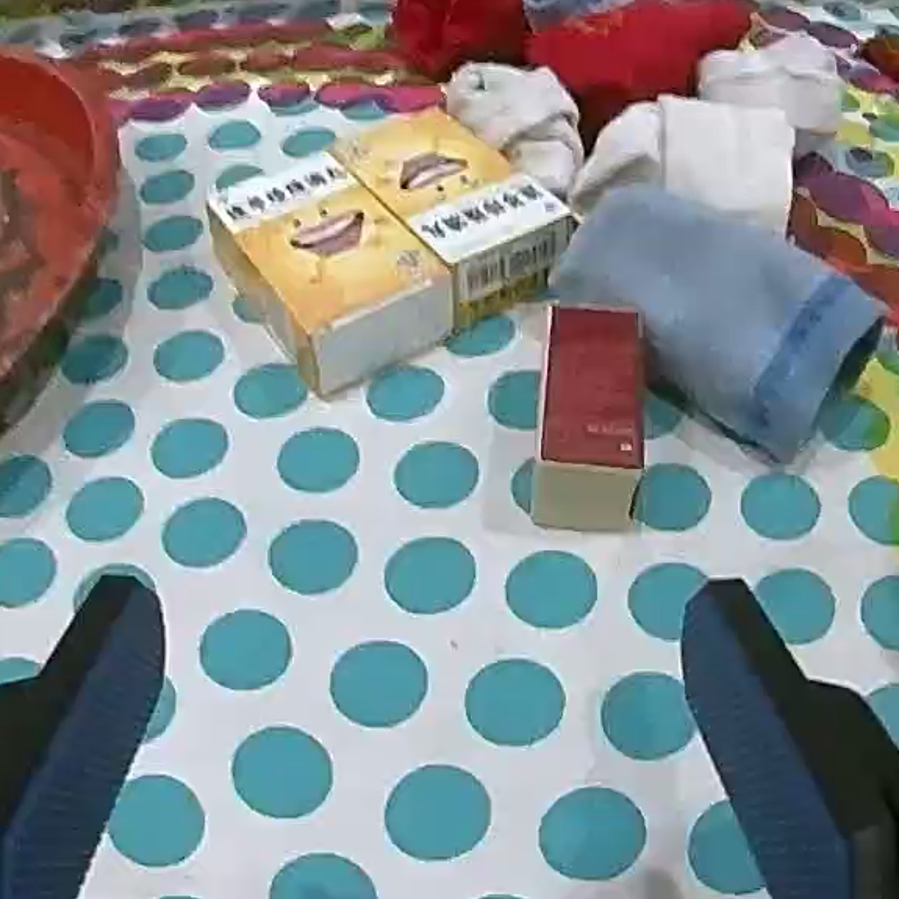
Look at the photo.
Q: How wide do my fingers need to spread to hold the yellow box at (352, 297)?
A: 54mm
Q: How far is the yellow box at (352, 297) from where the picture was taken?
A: 292mm
